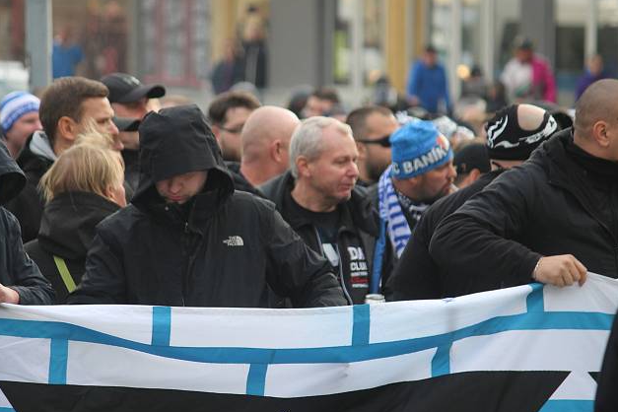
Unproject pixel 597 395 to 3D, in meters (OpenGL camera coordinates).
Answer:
(0.70, -0.46, -7.01)

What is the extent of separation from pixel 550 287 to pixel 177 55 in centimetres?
5899

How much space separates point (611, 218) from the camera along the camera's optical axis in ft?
36.4

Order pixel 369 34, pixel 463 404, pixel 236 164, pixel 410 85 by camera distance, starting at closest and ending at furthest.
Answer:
pixel 463 404 < pixel 236 164 < pixel 410 85 < pixel 369 34

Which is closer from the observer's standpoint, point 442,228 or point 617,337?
point 617,337

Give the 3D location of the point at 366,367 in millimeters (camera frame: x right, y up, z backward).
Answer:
(208, -587, -10537)

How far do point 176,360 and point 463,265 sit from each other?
1.24m

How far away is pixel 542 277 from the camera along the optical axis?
10.6 m

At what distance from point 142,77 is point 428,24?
14.6 meters

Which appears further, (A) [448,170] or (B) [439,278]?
(A) [448,170]

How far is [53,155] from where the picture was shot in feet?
48.8

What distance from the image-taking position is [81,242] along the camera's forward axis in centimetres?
1234

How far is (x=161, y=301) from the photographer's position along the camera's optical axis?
10.9 m

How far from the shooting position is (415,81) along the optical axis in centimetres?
4755

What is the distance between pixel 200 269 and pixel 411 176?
3.66 meters

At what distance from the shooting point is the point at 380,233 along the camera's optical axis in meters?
13.9

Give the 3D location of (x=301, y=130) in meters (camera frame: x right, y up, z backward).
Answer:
(-0.04, 0.36, -13.95)

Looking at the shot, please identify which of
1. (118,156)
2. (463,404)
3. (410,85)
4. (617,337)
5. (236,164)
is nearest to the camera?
(617,337)

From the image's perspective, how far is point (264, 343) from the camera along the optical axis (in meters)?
10.6

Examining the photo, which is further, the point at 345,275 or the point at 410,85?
the point at 410,85

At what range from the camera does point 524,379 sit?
10.6m

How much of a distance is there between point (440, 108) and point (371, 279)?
33.8 metres

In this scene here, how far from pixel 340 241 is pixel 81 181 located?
1.50 m
